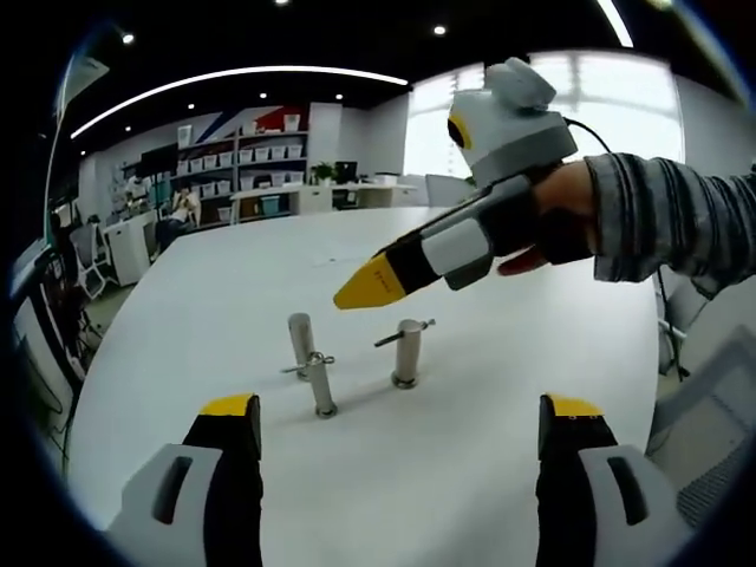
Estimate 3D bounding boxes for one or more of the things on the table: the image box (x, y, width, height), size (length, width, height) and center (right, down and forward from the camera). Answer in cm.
metal cylinder: [307, 361, 31, 57]; [1.6, 0.5, 5.8]; [-4.3, 8.3, 17.3] cm
metal cylinder: [392, 319, 32, 70]; [1.9, 1.7, 6.5]; [2.5, 6.5, 20.9] cm

